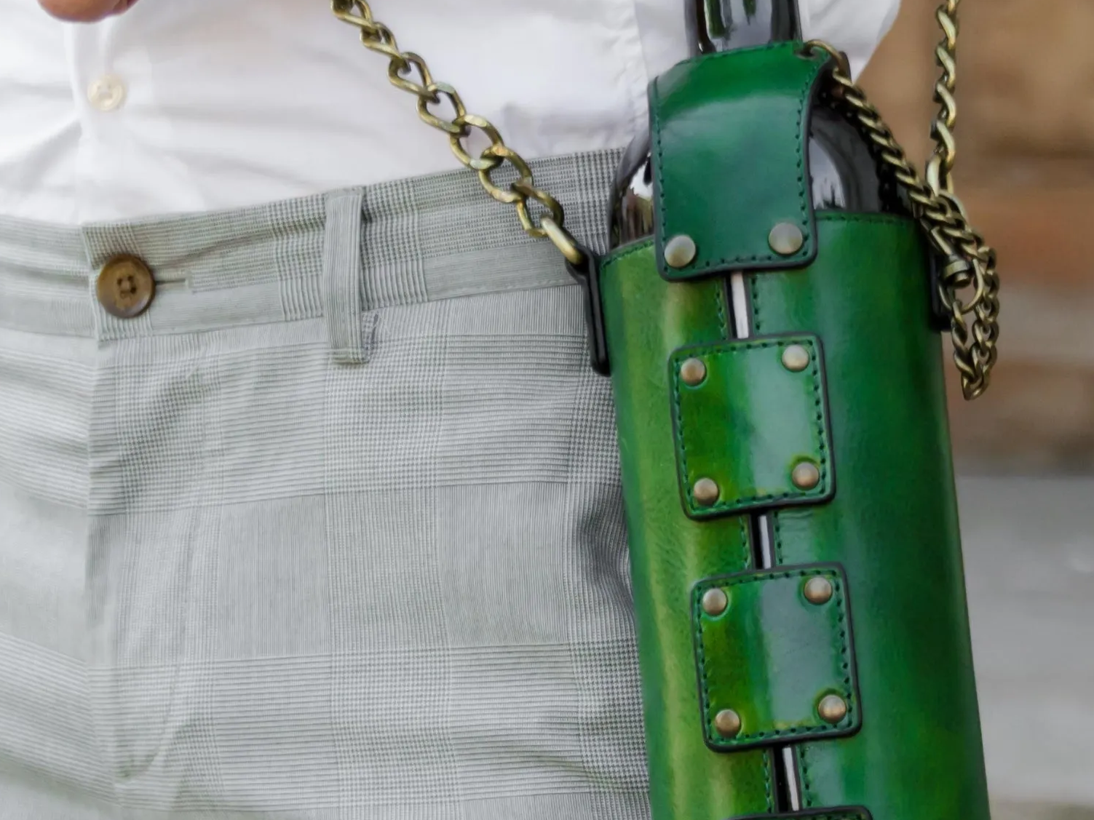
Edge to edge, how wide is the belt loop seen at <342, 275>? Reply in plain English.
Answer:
About 0.010 m across.
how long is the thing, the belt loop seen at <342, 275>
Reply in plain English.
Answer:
My estimate is 0.047 m.
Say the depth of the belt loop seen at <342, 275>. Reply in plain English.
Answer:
About 0.737 m from the camera.
